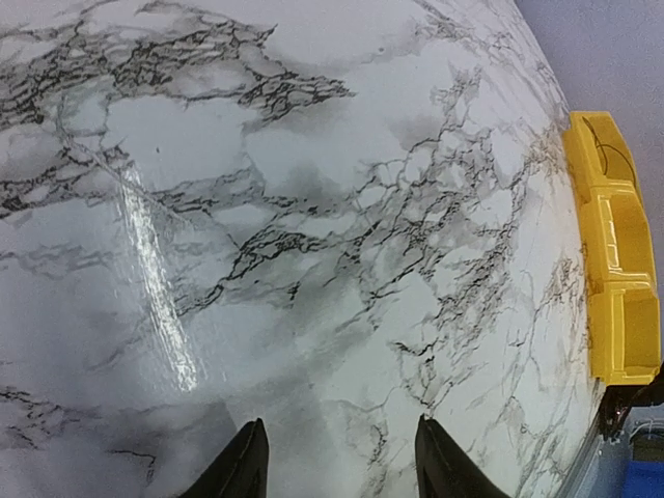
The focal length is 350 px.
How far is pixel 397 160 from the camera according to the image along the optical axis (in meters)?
0.188

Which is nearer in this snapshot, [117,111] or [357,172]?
[117,111]

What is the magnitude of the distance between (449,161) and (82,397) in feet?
0.758

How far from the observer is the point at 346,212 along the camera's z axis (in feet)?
0.524

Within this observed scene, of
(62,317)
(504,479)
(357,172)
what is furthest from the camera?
(504,479)

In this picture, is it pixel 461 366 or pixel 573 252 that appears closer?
pixel 461 366

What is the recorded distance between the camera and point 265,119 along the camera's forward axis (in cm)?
14.4

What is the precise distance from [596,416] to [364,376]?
403mm

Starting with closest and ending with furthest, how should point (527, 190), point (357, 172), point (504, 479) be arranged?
point (357, 172) < point (504, 479) < point (527, 190)

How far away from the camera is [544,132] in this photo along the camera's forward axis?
0.358 m

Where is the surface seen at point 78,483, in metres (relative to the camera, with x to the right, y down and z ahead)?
(-0.087, 0.076, 0.077)

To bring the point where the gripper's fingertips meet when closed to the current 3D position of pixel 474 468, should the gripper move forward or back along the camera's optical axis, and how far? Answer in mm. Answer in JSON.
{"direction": "back", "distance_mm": 29}

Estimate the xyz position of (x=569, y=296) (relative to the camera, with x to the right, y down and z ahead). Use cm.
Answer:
(23.9, 4.2, 30.9)

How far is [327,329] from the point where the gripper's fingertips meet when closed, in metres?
0.055

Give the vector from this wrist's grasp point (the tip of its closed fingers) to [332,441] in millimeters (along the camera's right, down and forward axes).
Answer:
(-4, 25, 41)

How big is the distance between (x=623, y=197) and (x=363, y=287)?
0.412 metres

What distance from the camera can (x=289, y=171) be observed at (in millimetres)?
147

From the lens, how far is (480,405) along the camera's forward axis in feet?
0.633

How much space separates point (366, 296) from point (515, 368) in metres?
0.146

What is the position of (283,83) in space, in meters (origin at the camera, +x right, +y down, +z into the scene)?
(-0.026, -0.083, 0.153)

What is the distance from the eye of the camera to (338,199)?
0.522 feet

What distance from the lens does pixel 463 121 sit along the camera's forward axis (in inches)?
9.44

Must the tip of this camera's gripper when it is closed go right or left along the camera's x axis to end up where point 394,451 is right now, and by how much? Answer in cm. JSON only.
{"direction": "right", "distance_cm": 2.6}

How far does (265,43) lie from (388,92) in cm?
8.1

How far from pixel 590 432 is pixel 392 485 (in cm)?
35.5

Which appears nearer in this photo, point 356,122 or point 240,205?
point 240,205

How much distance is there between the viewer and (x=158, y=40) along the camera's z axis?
0.120m
